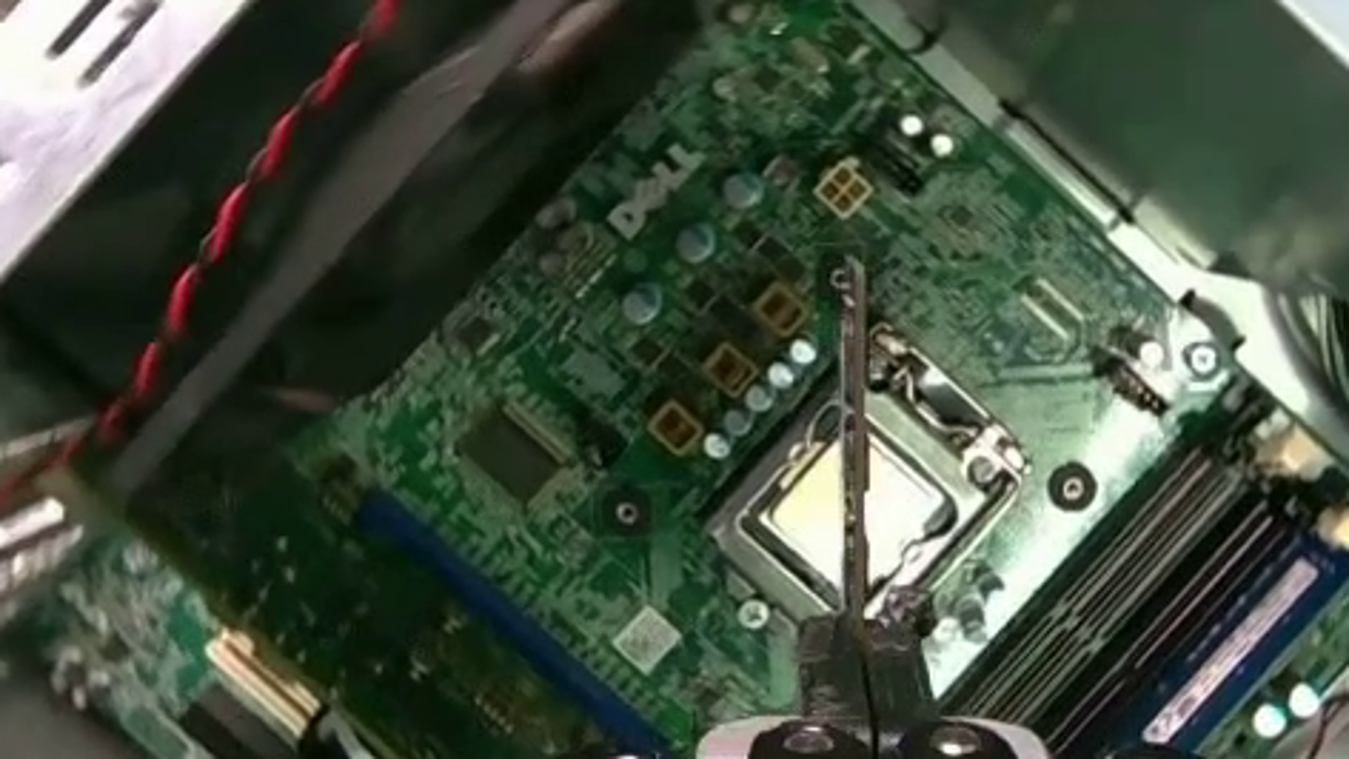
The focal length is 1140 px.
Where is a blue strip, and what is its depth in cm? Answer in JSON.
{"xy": [383, 517], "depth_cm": 25.8}
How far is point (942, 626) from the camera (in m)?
0.269
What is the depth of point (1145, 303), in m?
0.269
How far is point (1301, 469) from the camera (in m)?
0.266
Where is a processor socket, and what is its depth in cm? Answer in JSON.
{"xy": [942, 477], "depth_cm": 26.4}
